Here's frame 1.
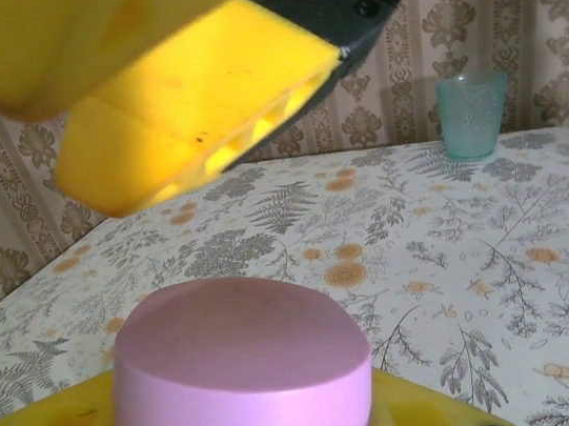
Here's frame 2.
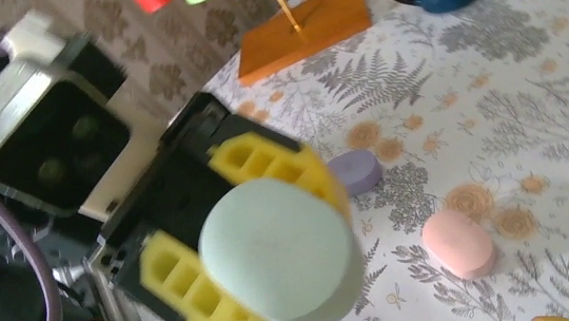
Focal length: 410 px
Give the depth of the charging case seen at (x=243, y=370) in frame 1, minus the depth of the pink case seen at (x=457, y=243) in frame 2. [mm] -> -264 millimetres
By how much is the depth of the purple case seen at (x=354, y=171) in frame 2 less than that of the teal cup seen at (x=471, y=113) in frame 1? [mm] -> 97 millimetres
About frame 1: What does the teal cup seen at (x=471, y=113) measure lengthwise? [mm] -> roughly 111 millimetres
